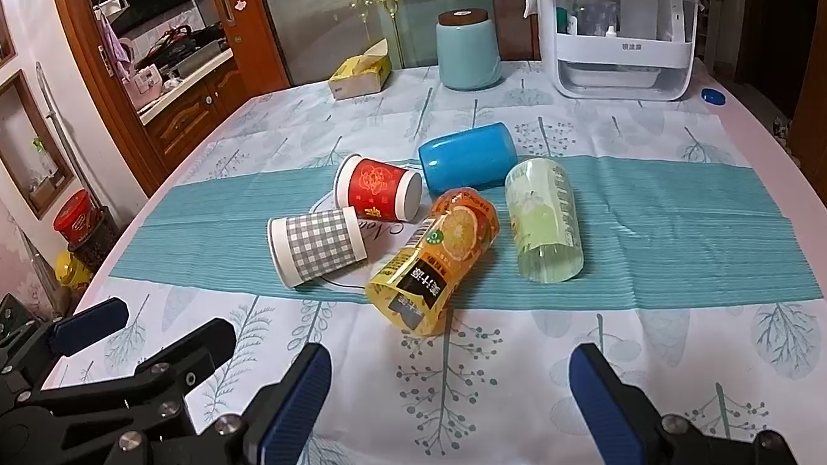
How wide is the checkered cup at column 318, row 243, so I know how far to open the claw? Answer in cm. I'd estimate 6.0 cm.
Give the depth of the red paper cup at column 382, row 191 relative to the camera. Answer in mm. The red paper cup at column 382, row 191 sits about 373 mm away.
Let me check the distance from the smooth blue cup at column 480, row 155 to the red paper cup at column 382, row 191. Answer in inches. It comes to 4.4 in.
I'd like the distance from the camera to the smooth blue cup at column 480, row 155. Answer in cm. Around 39.5 cm.
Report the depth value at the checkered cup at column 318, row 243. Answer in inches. The depth is 13.0 in.
